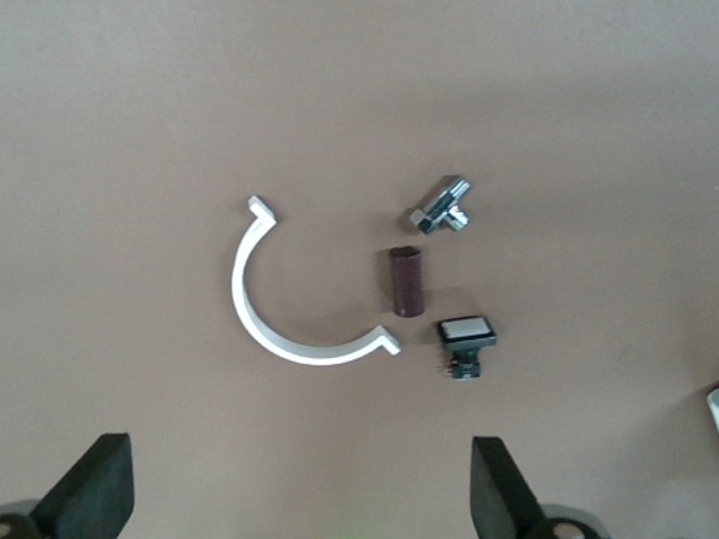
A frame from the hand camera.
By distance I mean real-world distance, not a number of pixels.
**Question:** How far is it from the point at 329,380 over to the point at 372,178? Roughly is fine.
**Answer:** 21cm.

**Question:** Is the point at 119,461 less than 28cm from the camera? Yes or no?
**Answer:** Yes.

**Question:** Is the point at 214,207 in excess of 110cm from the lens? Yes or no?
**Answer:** No.

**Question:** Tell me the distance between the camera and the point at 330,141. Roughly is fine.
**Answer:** 50cm.

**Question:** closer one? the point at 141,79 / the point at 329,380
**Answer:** The point at 141,79.

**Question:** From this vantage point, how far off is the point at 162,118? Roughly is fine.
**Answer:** 48cm.

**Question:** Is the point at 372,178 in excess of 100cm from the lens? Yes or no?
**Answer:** No.

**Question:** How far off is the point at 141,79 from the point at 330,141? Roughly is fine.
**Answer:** 17cm.

